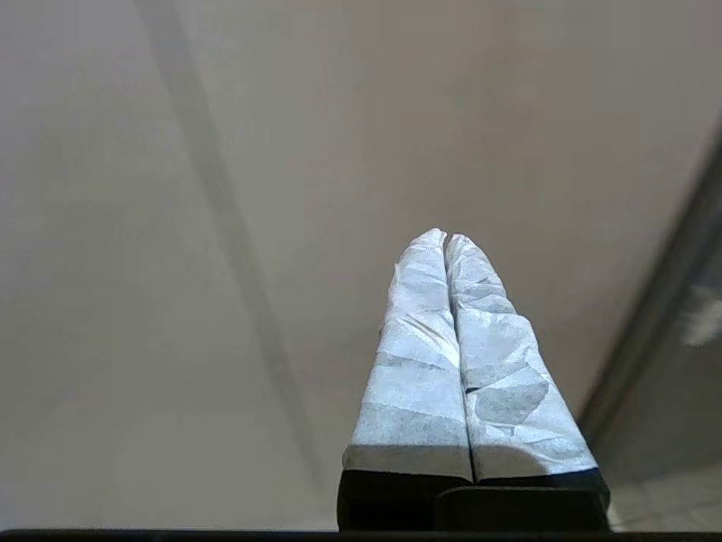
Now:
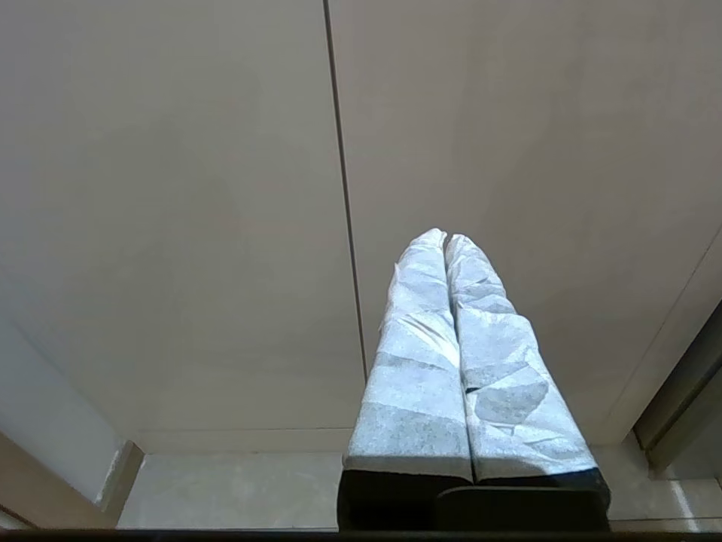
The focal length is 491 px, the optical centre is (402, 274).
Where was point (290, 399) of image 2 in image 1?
[245, 470]
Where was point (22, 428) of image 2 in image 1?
out of view
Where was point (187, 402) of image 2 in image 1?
[146, 487]
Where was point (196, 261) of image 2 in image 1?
[135, 383]
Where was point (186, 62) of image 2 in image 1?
[100, 245]
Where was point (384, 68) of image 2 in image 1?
[282, 228]
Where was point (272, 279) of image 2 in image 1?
[210, 385]
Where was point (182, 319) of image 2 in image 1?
[130, 426]
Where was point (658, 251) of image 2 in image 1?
[547, 319]
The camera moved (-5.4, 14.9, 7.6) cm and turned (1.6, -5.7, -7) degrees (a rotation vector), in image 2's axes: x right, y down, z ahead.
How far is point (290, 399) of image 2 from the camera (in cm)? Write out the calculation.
Same point in image 1: (245, 470)
Lens distortion: small
With the camera's turn undone = (245, 470) rotated by (-1.6, 5.7, 7) degrees = (273, 463)
Disparity in y = 463 - 399 = 64 px
Pixels from centre = 463 - 274 = 189 px
Depth = (focal length × move down - pixels from centre × move ahead) / disparity = (491 × 14.9 - 189 × 7.6) / 64 = (7315.9 - 1436.4) / 64 = 5879.5 / 64 = 91.9 cm
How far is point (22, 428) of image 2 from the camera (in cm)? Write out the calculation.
Same point in image 1: out of view, so can't triangulate
Estimated depth ≈ 79.0 cm
